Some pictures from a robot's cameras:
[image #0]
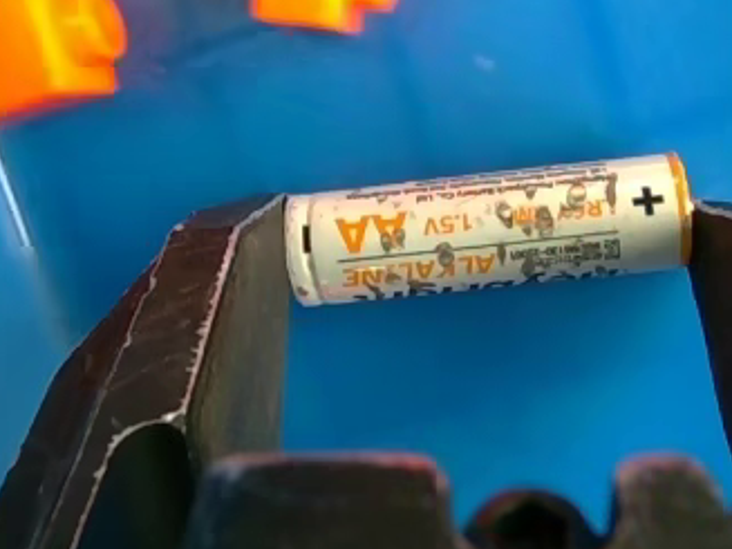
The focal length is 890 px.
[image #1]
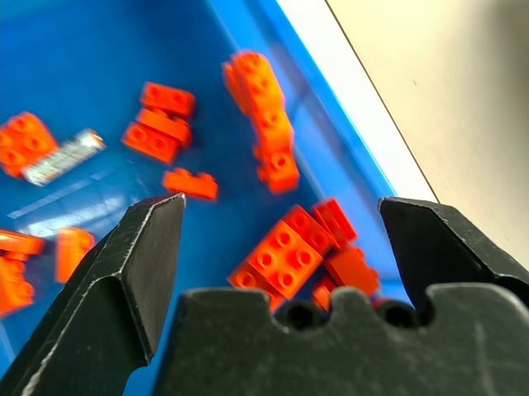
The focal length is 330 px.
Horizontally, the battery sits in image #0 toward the right.
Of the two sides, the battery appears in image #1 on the left.
